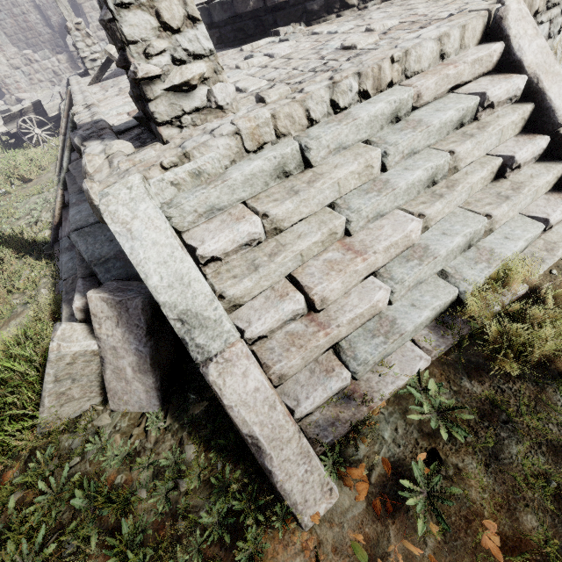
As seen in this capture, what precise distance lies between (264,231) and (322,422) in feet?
4.76

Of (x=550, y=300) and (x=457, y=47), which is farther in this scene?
(x=457, y=47)

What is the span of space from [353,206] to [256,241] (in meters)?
0.79

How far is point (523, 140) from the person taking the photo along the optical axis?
2.61m

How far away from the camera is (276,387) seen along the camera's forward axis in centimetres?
200

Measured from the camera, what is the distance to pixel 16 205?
685 centimetres

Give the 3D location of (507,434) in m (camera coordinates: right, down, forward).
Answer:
(1.44, 0.98, 1.79)

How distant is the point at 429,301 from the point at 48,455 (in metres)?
3.36

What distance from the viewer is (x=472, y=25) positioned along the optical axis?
2.48 meters

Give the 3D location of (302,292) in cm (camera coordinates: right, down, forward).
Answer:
(16, 9, 208)

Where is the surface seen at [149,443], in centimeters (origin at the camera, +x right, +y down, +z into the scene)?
(-105, 131, 226)

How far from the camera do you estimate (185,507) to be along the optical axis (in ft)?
6.25

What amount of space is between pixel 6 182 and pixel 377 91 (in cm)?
1041

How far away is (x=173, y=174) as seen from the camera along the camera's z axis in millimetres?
1861

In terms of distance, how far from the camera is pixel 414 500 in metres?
1.65

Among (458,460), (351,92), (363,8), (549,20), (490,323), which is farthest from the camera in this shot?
(363,8)

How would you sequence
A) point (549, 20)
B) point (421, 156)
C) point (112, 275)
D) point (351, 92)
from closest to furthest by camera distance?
point (351, 92) < point (421, 156) < point (112, 275) < point (549, 20)

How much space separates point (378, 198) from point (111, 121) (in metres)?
3.32

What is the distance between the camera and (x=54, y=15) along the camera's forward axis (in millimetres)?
29969

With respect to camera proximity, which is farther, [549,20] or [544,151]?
[549,20]

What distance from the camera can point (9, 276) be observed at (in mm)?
4324

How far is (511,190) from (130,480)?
13.0 feet

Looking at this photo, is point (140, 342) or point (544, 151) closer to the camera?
point (140, 342)
